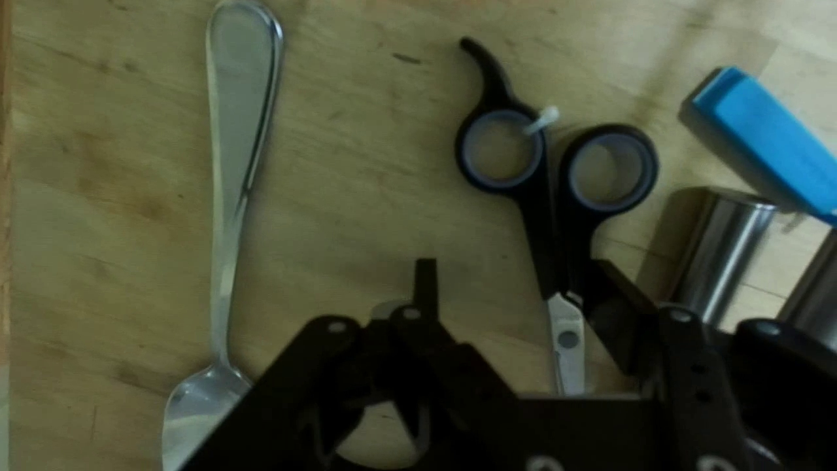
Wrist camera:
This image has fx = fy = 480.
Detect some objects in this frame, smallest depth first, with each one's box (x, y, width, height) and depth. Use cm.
blue plastic object: [691, 67, 146, 160], 13.5 cm
metal cylinder: [669, 187, 107, 139], 14.0 cm
silver metal spoon: [162, 0, 122, 471], 14.5 cm
black-handled scissors: [455, 37, 203, 358], 15.7 cm

